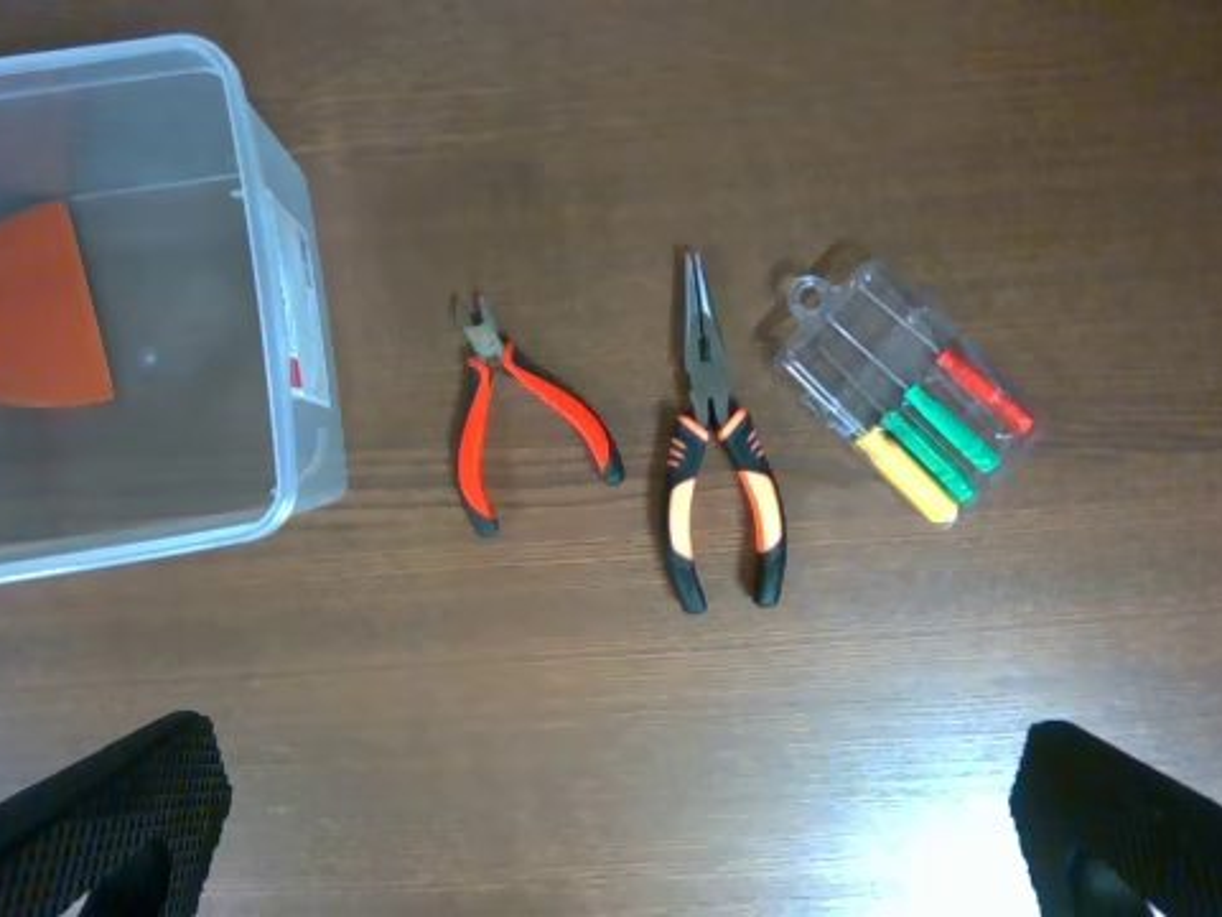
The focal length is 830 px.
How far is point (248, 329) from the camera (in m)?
0.40
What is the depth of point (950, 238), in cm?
39.9
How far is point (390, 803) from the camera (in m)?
0.39
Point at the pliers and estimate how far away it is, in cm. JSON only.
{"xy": [492, 347], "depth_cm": 38.9}
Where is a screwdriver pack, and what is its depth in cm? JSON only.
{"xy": [899, 385], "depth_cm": 39.1}
